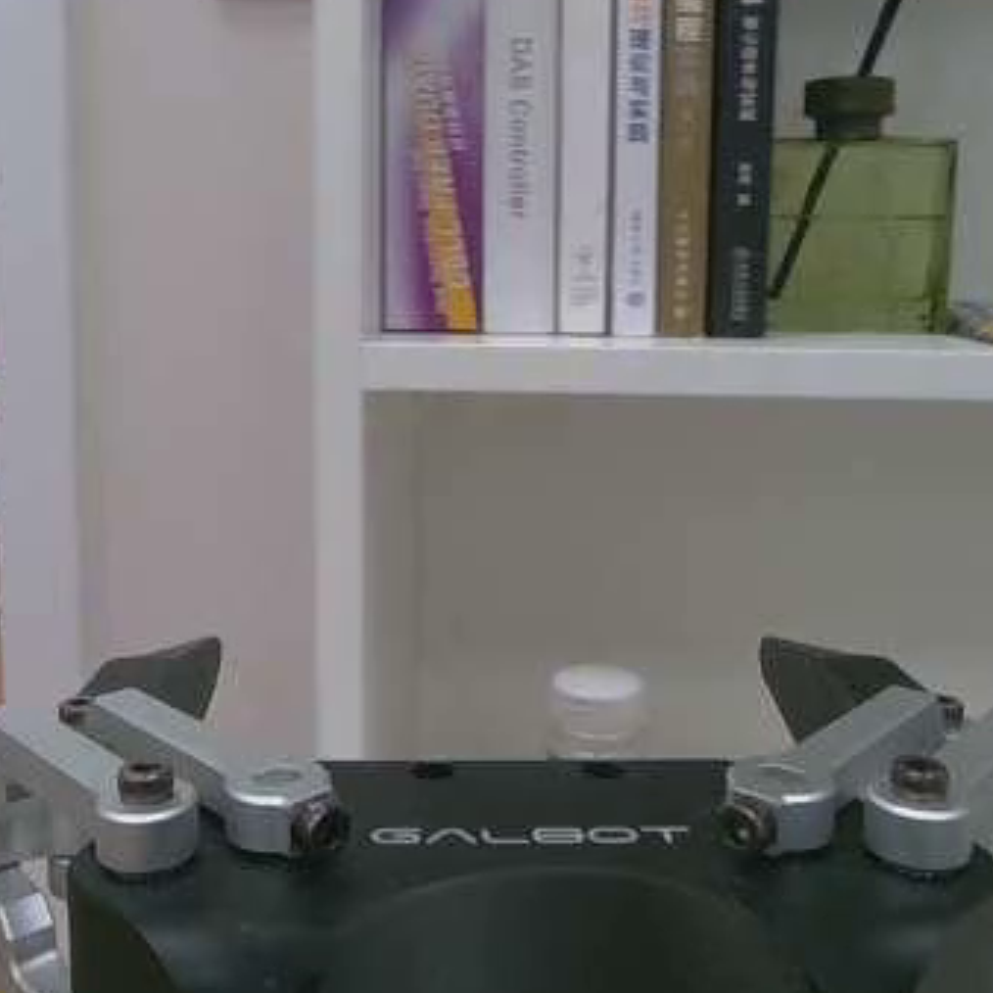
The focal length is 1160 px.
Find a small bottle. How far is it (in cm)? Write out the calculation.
Pixel: (594, 703)
Edges: (550, 712), (644, 712)
Apparent span = 644 - 550 = 94 px
True span ≈ 3.8 cm
Depth = focal length * true span / apparent span = 1160 * 3.8 / 94 = 46.9 cm
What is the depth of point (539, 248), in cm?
48.3
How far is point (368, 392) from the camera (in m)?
0.444
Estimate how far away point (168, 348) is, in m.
0.687
